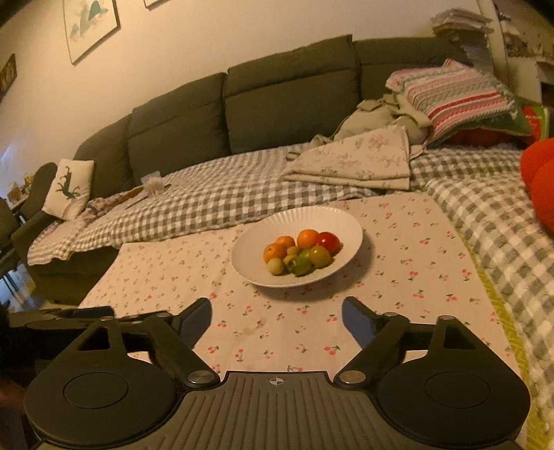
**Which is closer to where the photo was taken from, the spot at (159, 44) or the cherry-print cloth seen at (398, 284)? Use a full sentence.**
Comparing how far the spot at (159, 44) and the cherry-print cloth seen at (398, 284) are from the camera, the nearer is the cherry-print cloth seen at (398, 284).

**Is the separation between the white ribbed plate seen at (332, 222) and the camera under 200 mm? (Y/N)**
N.

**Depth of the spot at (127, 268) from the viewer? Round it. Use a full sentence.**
Seen from the camera, the spot at (127, 268) lies at a depth of 58 cm.

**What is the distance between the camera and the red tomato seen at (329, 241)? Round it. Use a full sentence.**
In camera coordinates, the red tomato seen at (329, 241) has a depth of 38 cm.

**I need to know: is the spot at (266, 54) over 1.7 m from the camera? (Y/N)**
N.

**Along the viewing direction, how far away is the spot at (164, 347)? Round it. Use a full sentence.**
Looking through the camera, the spot at (164, 347) is about 7 cm away.

